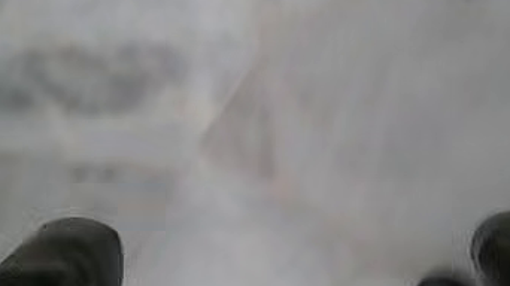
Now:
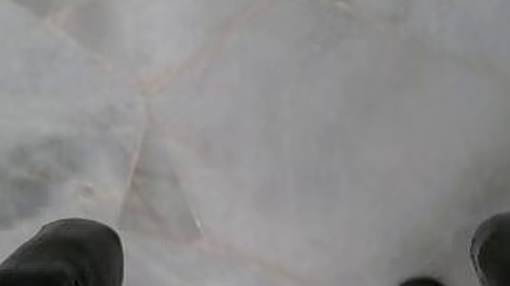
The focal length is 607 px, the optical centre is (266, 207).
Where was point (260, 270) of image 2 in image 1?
[321, 225]
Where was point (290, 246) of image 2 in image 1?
[356, 211]
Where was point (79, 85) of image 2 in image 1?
[204, 5]
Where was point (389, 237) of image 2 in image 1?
[453, 230]
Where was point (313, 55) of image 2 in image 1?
[434, 42]
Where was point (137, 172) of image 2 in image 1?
[234, 100]
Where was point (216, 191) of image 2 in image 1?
[303, 140]
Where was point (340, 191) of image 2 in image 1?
[420, 174]
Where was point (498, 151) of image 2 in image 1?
out of view
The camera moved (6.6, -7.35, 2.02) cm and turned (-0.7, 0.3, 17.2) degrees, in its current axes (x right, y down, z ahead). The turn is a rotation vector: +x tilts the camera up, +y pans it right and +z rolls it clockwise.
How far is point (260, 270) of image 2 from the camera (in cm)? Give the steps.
In image 1: (321, 225)
Lens distortion: small
With the camera's turn undone = (321, 225) rotated by (0.7, -0.3, -17.2) degrees = (320, 201)
Disparity in y = 201 - 270 = -69 px
Pixels from centre = 201 - 207 = -6 px
Depth = (focal length × move down - pixels from centre × move ahead) / disparity = (607 × (-7.35) - (-6) × 2.02) / (-69) = (-4461.45 - (-12.12)) / (-69) = -4449.33 / (-69) = 64.5 cm
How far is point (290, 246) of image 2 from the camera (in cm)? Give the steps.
In image 1: (356, 211)
Lens distortion: small
With the camera's turn undone = (356, 211) rotated by (0.7, -0.3, -17.2) degrees = (349, 177)
Disparity in y = 177 - 246 = -69 px
Pixels from centre = 177 - 207 = -30 px
Depth = (focal length × move down - pixels from centre × move ahead) / disparity = (607 × (-7.35) - (-30) × 2.02) / (-69) = (-4461.45 - (-60.6)) / (-69) = -4400.85 / (-69) = 63.8 cm
